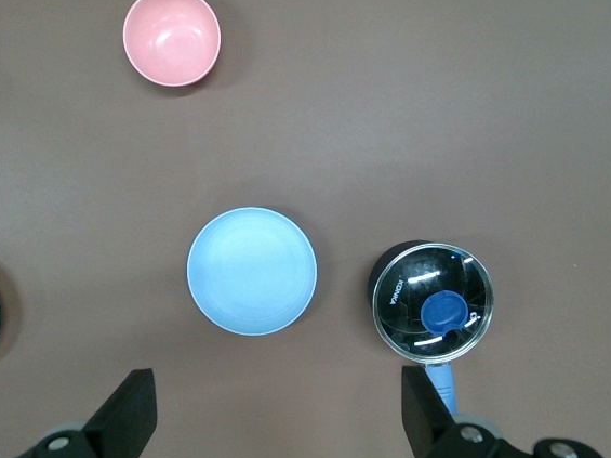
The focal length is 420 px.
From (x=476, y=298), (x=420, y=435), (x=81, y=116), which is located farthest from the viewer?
(x=81, y=116)

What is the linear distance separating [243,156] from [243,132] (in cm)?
3.7

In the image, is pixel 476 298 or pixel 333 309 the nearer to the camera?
pixel 476 298

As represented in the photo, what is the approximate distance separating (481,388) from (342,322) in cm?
25.8

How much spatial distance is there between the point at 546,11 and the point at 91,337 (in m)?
0.881

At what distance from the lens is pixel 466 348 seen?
2.020 ft

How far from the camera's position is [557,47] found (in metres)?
0.633

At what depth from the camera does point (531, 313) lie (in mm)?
677

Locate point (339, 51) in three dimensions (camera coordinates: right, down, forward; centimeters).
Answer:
(5.1, -27.1, 63.4)

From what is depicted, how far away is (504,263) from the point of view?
0.669 m

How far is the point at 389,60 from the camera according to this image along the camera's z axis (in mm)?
635

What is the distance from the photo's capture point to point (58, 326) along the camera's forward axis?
2.226 ft

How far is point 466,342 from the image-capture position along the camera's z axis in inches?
24.20

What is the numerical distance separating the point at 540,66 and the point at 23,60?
0.796m

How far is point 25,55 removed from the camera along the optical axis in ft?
2.078

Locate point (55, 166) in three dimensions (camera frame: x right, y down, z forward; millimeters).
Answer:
(-392, -99, 652)

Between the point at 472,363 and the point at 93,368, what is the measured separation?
0.621m

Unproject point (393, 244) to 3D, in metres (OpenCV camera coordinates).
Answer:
(0.139, 0.024, 0.666)

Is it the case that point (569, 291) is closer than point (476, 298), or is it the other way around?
point (476, 298)

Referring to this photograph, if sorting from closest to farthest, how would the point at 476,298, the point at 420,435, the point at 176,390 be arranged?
the point at 420,435 → the point at 476,298 → the point at 176,390

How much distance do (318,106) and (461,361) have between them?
1.542 feet

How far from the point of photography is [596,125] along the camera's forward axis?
64.5 cm

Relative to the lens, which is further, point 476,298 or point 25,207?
point 25,207
